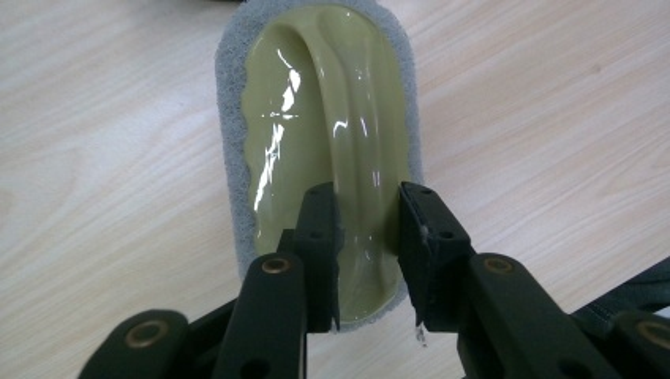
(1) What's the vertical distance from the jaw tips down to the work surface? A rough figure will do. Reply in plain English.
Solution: The tips are 9cm up.
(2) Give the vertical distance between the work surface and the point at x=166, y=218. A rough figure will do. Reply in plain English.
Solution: Its height is 0cm.
